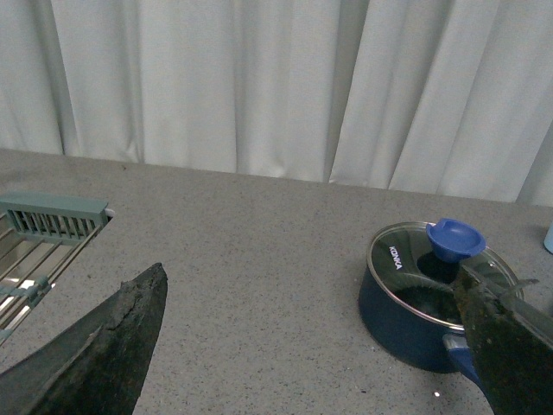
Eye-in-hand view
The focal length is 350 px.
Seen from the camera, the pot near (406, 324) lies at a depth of 35 centimetres.
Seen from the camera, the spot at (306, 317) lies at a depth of 43 centimetres.
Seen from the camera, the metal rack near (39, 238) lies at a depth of 62 centimetres.
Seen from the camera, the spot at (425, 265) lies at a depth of 38 centimetres.
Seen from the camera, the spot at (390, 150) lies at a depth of 68 centimetres.
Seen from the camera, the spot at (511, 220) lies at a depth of 66 centimetres.
